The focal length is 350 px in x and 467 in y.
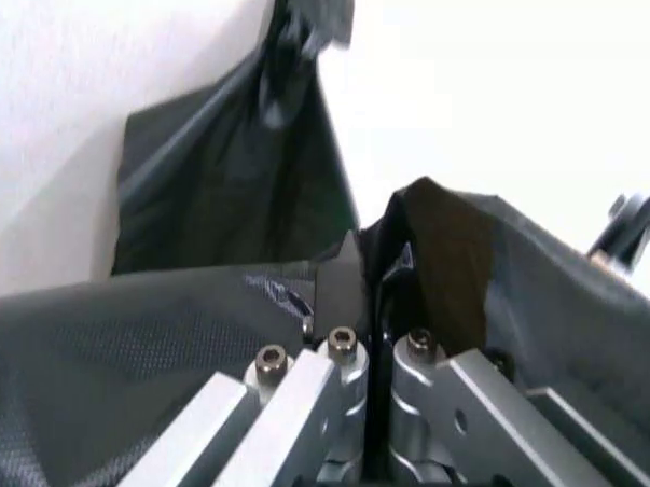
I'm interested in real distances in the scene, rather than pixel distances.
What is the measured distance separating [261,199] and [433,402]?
302mm

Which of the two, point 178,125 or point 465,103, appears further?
point 465,103

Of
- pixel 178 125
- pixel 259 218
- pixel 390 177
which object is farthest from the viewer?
pixel 390 177

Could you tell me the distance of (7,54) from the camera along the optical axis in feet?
0.78

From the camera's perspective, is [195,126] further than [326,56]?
No

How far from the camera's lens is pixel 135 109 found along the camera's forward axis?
0.970ft

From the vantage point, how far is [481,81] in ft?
1.87

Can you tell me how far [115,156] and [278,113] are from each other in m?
0.15

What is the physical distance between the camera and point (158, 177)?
26.8cm

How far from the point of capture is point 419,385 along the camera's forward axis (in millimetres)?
89

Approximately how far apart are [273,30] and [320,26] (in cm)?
4.2

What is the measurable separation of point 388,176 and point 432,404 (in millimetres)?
477

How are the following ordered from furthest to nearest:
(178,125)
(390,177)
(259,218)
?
(390,177), (259,218), (178,125)

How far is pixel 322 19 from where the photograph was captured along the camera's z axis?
31.0cm

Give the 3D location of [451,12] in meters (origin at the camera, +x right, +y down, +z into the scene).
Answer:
(0.166, -0.227, 0.460)

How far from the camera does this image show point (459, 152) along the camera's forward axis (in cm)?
63.1

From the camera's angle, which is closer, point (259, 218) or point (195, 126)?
point (195, 126)

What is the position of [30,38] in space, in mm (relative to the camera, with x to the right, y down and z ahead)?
(-199, -104, 239)

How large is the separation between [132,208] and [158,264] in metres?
0.05

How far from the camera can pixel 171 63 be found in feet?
0.97

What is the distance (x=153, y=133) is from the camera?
0.901ft

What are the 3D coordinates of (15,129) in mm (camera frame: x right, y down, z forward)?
(-224, -62, 256)

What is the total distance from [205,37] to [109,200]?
0.14m
